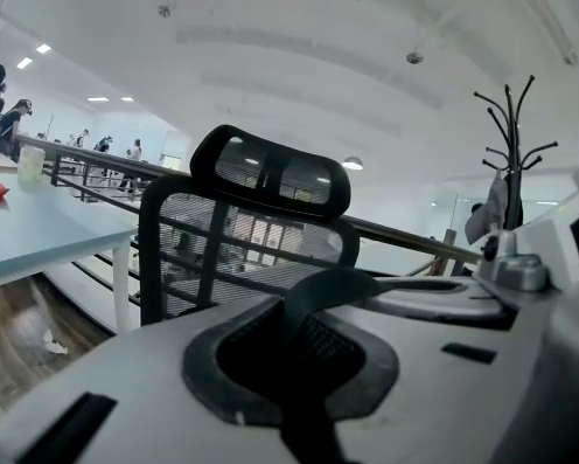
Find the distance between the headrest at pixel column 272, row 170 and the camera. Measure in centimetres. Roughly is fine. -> 38 centimetres
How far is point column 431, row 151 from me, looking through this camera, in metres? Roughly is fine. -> 3.22 metres
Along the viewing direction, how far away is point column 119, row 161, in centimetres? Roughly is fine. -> 58 centimetres
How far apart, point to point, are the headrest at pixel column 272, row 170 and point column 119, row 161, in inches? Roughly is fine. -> 32 inches
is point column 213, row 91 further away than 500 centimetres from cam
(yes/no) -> No
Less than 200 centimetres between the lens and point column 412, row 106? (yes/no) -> No
